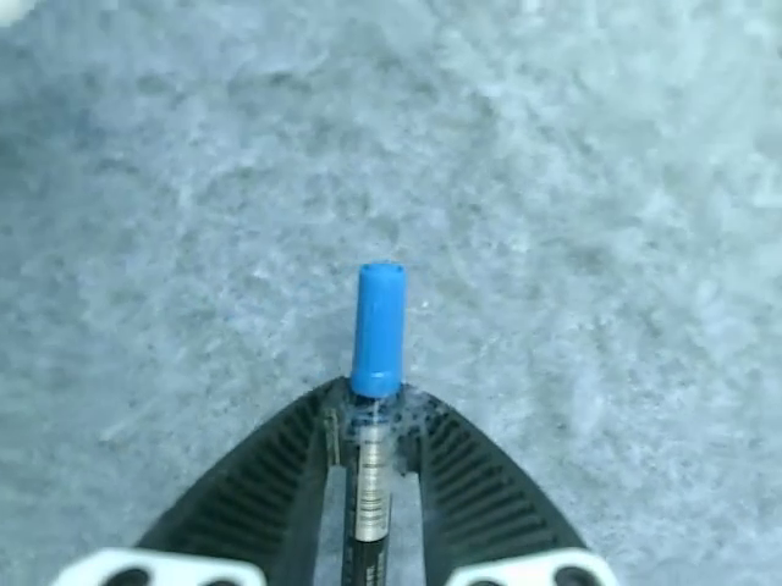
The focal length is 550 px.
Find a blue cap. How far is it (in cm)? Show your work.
Pixel: (380, 322)
Edges: (376, 398), (382, 264)
Size in pixels = √((382 − 376)² + (398 − 264)²) = 134 px
True size ≈ 2.8 cm
Distance from the camera = focal length × true size / size in pixels = 550 × 2.8 / 134 = 11.5 cm
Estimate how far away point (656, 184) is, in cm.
14.1
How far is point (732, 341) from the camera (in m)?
0.149
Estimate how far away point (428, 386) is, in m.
0.148
